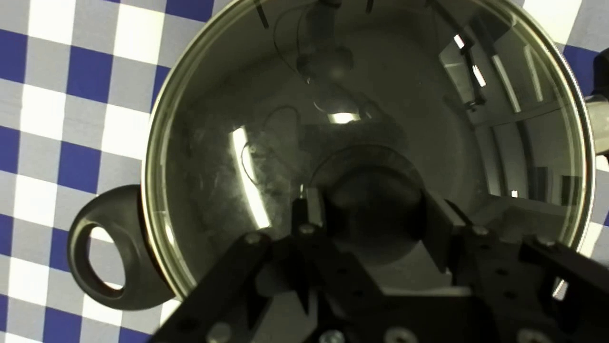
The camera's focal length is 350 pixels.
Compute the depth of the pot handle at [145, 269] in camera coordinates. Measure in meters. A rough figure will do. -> 0.22 meters
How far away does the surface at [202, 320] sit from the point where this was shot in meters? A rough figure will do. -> 0.08 meters
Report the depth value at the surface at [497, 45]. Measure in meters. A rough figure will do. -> 0.20 meters
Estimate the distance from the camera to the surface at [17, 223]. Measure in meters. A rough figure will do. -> 0.34 meters
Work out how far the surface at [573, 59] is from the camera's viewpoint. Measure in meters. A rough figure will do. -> 0.28 meters
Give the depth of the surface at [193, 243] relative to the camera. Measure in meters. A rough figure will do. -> 0.21 meters
